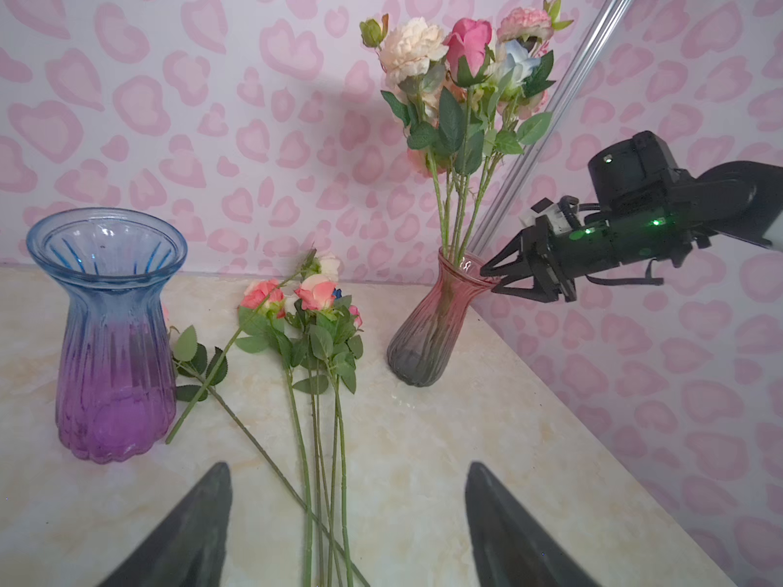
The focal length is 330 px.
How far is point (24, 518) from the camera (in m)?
0.281
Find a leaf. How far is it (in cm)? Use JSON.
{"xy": [183, 351], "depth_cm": 43.1}
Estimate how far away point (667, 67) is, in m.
0.602
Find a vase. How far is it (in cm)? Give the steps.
Pixel: (111, 253)
Edges: (100, 208), (141, 453)
Apparent span = √((141 - 100)² + (453 - 208)²) = 248 px
Actual span ≈ 22.7 cm
Depth = focal length × actual span / apparent span = 330 × 22.7 / 248 = 30.2 cm
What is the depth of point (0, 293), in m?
0.441
